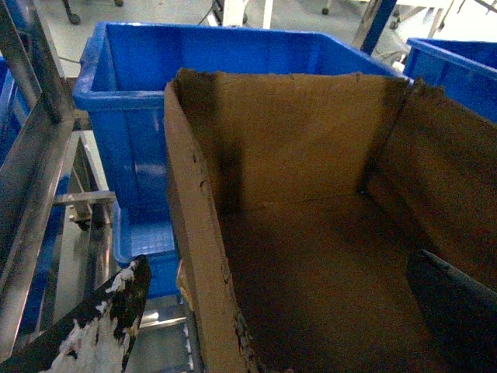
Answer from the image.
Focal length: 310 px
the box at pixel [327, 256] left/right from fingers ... Right: 87 mm
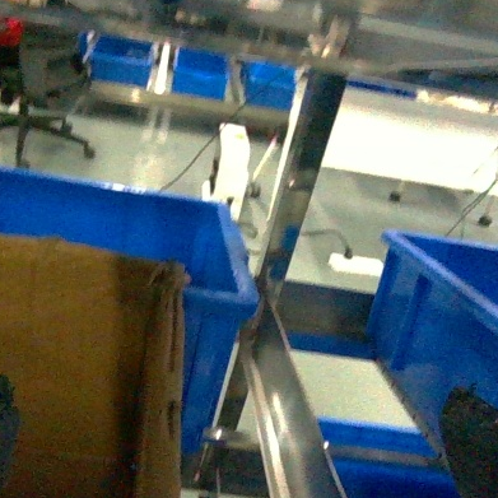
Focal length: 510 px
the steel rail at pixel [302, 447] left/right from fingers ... Right: 99 mm
